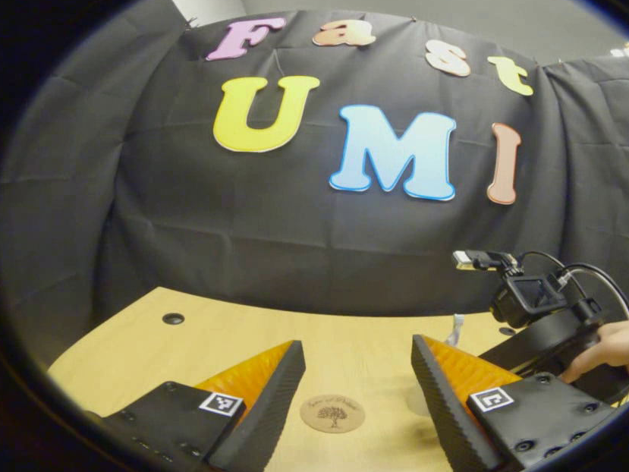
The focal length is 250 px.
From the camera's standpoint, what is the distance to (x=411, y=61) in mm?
732

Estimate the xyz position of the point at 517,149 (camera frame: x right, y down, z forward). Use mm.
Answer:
(865, -441, 717)

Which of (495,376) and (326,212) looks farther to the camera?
(326,212)

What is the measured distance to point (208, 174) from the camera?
776mm

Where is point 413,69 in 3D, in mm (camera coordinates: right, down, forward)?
(378, -811, 738)

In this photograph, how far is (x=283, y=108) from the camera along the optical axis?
75.5 centimetres

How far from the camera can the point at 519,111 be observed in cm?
70.5

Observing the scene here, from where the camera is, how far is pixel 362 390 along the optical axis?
377 millimetres

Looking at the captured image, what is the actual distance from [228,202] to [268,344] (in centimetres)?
52.4

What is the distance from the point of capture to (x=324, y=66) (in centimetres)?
73.6

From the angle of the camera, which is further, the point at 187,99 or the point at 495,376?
the point at 187,99

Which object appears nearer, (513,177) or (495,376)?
(495,376)

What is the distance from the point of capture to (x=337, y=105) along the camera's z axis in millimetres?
757

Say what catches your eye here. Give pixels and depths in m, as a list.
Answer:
- coaster [331,413]: 0.311 m

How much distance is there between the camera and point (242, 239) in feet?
2.616

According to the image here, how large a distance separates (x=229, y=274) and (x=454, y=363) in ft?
2.656

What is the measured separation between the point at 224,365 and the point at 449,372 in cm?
48.2

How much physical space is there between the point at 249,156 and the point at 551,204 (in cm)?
137.7
